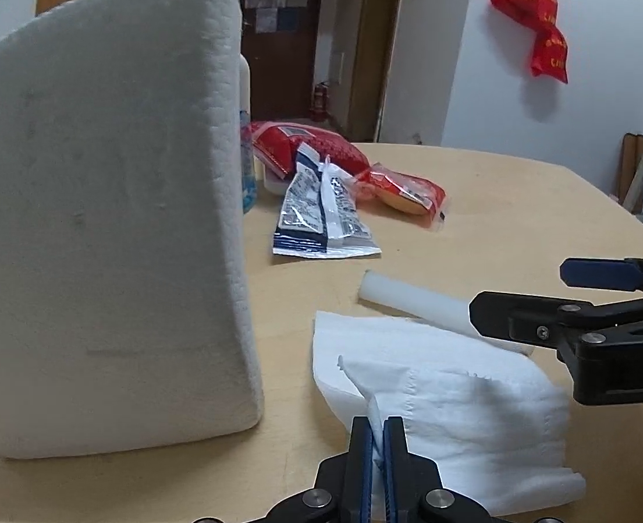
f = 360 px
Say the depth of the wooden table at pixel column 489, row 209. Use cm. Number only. 34.0
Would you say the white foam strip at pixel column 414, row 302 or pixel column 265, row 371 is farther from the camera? white foam strip at pixel column 414, row 302
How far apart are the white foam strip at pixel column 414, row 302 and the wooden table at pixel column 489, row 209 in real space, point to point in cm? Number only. 19.9
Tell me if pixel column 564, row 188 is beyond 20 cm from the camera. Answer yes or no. Yes.
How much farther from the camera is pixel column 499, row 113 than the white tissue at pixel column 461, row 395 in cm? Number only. 136.2
